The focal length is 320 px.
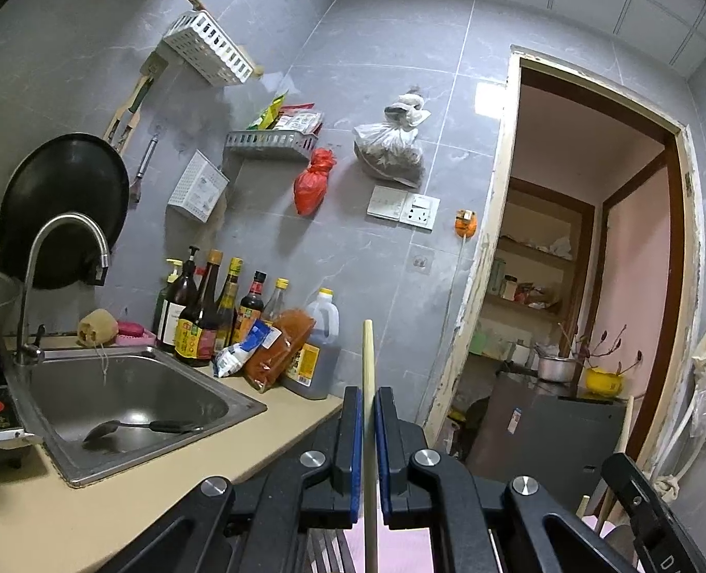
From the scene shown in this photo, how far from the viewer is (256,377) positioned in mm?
660

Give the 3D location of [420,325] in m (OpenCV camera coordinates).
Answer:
(0.162, 0.093, 0.748)

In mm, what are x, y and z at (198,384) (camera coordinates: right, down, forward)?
(-319, 193, 575)

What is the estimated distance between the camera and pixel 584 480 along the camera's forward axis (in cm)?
84.7

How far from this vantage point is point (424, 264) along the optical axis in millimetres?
761

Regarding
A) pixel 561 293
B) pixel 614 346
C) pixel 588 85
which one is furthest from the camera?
pixel 561 293

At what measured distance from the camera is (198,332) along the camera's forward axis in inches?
25.27

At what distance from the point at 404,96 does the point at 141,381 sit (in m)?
0.97

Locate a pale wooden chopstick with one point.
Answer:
(369, 368)

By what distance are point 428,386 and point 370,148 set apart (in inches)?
23.50

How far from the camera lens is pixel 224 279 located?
0.87 meters

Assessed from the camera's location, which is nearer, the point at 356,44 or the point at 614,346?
the point at 356,44

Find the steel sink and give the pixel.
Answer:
(129,398)

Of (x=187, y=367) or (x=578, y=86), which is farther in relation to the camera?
(x=578, y=86)

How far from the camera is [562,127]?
146.8 cm

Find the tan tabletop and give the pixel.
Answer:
(61, 518)

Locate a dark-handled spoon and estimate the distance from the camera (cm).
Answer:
(167,427), 37.9 cm

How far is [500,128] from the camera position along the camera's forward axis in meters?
0.76

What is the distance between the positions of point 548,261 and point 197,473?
7.290 feet

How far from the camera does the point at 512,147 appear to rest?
2.469 ft

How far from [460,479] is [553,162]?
7.796ft
